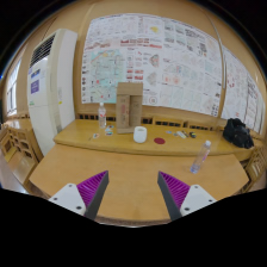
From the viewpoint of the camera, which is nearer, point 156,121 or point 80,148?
point 80,148

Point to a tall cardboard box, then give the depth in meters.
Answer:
[129,105], 0.894 meters

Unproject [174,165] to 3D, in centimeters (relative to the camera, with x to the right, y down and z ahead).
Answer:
(27.2, 21.2, 63.4)

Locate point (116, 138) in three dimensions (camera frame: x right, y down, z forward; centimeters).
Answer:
(-13.2, 4.3, 78.3)

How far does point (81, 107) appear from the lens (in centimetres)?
108.5

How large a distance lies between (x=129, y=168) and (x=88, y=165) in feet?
0.831

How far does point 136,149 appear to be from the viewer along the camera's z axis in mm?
694

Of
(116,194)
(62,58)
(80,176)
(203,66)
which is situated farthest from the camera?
(203,66)

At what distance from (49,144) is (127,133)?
30.25 inches

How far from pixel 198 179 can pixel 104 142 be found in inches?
27.26

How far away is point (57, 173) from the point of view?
472 millimetres

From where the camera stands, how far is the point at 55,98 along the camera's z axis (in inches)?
26.24

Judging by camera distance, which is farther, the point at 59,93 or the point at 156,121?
the point at 156,121

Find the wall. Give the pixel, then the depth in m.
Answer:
(155, 54), 0.778 m

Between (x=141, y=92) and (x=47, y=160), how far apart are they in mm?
923

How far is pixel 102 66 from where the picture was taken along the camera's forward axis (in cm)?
85.8

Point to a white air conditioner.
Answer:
(48,90)

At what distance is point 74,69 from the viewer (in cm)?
84.0

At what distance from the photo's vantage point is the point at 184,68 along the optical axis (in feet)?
2.678

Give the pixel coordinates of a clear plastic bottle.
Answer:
(101, 117)

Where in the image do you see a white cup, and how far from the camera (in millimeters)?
(139, 135), 713 millimeters

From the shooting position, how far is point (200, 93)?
916 mm

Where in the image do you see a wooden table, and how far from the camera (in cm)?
[131,167], 60.4 cm
